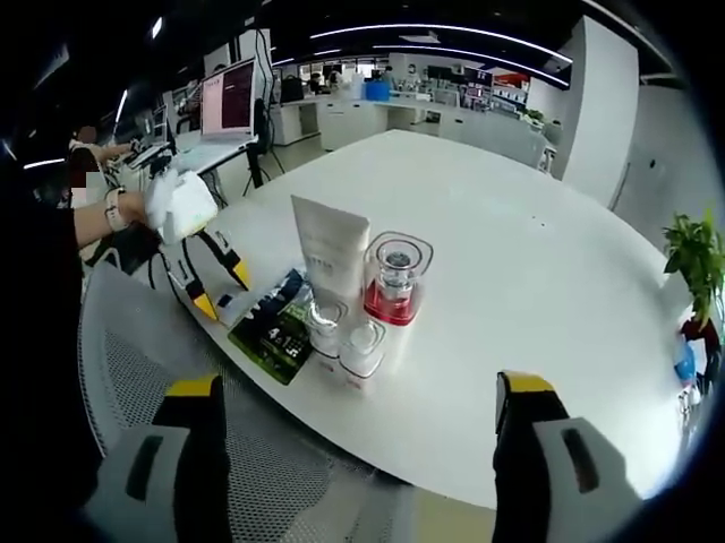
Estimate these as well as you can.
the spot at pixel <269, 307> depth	30.6 cm
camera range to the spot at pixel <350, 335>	15.3 cm
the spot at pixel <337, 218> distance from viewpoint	13.7 cm
